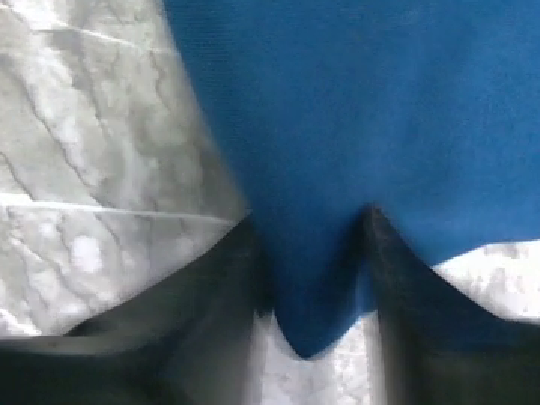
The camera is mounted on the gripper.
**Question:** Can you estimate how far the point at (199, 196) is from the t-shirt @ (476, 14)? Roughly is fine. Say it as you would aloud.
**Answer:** Eighty-one millimetres.

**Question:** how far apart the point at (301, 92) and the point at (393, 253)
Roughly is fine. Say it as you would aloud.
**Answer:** Forty-seven millimetres.

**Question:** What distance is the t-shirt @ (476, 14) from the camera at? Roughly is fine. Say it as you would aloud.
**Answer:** One hundred thirty-four millimetres.

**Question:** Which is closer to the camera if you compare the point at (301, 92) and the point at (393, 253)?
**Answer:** The point at (393, 253).

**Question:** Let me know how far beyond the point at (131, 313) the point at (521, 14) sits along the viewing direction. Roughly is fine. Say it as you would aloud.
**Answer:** Fifty-one millimetres.

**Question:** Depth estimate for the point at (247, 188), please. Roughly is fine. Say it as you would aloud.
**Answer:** One hundred forty-seven millimetres.

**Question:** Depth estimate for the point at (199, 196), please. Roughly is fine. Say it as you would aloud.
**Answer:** One hundred forty-nine millimetres.

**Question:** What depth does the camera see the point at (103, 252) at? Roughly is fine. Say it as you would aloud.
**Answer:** One hundred fifty millimetres.

